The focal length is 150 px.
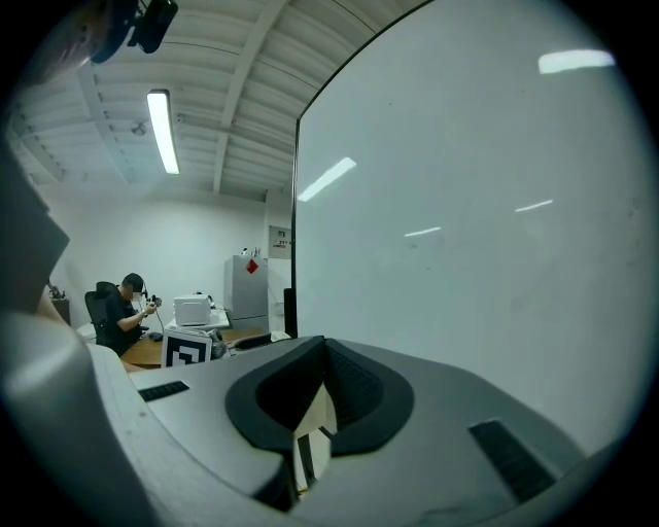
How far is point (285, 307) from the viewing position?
361 mm

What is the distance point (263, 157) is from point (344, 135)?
201.1 centimetres

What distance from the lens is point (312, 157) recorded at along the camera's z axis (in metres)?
0.304

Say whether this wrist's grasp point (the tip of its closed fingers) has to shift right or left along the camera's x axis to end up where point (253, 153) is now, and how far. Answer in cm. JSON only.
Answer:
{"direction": "left", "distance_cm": 90.8}

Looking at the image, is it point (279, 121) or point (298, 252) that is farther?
point (279, 121)

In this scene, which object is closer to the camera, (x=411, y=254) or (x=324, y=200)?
(x=411, y=254)

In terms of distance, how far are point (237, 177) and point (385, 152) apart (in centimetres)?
252.5

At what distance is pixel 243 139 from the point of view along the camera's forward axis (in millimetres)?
1223

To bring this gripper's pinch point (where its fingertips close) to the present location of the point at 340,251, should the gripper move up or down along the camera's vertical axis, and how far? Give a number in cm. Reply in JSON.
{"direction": "up", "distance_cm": 6.8}

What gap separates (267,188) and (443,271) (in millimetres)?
2731

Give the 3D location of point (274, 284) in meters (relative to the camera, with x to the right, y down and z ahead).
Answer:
(-0.801, 0.336, 2.210)

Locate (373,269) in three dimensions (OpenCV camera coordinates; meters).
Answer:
(0.053, 0.009, 0.180)

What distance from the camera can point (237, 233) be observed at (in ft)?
6.991

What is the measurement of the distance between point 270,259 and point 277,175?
4.092ft

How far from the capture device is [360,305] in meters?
0.195

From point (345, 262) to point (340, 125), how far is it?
0.249m

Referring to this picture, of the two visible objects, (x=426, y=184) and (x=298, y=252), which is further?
(x=298, y=252)

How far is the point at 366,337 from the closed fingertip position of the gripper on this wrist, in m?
0.105

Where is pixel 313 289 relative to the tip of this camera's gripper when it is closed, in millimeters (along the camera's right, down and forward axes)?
(-22, 0, 183)

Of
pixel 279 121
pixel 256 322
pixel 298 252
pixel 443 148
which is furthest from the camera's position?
pixel 256 322

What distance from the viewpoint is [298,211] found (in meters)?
0.354

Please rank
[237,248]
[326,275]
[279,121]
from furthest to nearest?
[237,248] > [279,121] > [326,275]

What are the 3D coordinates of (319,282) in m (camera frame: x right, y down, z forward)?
(-0.016, 0.037, 0.273)

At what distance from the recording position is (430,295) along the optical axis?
125mm

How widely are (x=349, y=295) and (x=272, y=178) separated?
2442 mm

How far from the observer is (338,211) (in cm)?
23.3

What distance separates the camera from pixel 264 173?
6.413ft
